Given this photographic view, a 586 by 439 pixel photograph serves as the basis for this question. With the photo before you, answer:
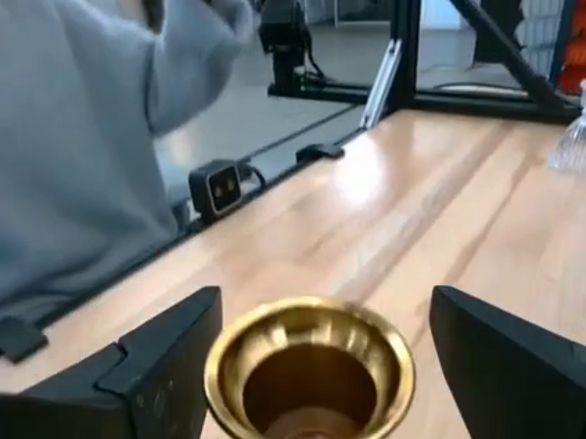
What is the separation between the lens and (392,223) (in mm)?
430

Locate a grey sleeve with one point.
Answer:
[193,69]

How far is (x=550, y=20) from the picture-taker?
239.8 centimetres

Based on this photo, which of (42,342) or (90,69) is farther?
(90,69)

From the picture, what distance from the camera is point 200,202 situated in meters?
0.45

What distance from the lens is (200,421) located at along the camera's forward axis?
8.7 cm

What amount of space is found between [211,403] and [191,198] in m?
0.38

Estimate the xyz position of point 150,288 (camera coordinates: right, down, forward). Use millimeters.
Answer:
(-118, 57, 364)

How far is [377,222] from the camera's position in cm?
43.2

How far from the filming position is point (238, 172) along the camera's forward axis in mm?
477

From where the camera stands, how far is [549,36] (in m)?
2.43

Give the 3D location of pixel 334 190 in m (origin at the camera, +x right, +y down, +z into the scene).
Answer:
(0.046, -0.032, 0.501)

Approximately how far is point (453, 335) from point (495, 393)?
0.02 m

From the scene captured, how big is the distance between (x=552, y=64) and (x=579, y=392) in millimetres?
2907

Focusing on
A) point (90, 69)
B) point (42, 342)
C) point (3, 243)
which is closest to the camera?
point (42, 342)

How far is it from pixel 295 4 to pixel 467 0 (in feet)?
1.00

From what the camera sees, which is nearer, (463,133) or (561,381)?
(561,381)

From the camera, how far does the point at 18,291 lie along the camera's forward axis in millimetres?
412
